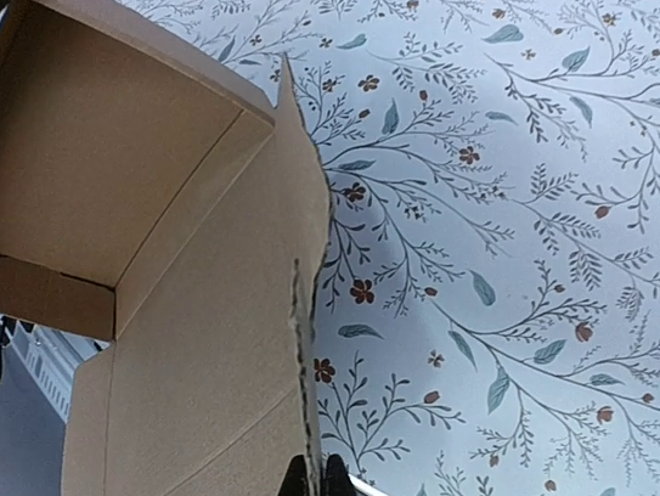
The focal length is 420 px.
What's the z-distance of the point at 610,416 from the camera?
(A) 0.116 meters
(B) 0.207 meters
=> B
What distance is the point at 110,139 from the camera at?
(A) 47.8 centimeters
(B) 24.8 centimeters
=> B
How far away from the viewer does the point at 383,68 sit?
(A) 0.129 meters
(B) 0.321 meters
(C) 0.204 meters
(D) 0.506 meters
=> B
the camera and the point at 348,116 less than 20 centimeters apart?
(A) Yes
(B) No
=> B
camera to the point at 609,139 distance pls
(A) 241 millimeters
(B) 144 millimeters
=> A
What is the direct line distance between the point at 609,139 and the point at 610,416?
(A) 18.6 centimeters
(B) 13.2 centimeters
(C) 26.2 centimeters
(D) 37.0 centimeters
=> A
